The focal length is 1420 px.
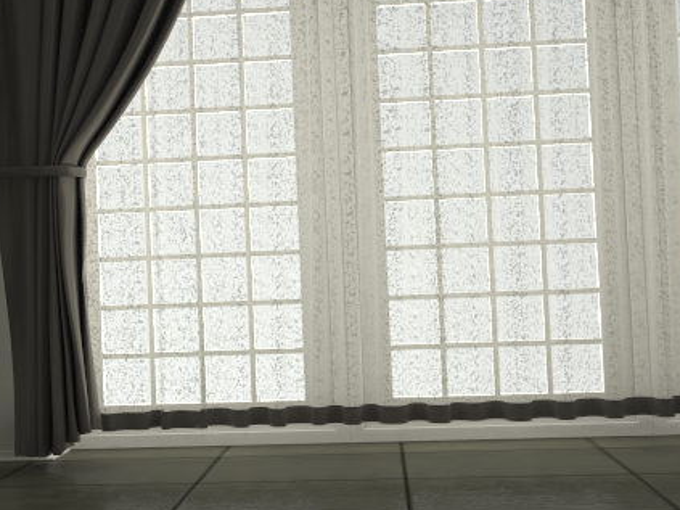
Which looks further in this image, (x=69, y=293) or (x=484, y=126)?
(x=484, y=126)

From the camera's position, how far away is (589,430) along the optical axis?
4.85 meters

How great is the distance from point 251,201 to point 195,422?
2.42 ft

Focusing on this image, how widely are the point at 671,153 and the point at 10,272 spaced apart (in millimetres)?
2141

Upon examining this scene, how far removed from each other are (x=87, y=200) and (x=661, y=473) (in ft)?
6.49

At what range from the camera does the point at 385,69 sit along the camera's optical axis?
455 centimetres

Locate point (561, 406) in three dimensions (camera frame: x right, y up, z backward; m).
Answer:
(0.68, -0.47, -4.51)

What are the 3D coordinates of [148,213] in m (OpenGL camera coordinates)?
(-0.63, 0.14, -4.64)

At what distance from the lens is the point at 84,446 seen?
489 centimetres

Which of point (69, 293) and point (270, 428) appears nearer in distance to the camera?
point (69, 293)

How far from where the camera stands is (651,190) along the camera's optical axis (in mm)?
4531

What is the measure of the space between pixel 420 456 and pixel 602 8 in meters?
1.51

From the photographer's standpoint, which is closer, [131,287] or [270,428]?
[131,287]

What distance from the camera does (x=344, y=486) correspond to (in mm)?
3868

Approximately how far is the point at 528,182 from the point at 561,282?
1.12 ft

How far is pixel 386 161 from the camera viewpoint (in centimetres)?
454

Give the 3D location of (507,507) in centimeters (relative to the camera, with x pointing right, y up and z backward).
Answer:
(40, -60, -346)

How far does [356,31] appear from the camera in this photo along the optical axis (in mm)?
4619

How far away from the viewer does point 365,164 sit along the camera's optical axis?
4631mm

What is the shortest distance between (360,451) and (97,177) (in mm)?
1240

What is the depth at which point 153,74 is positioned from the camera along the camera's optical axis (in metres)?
4.57
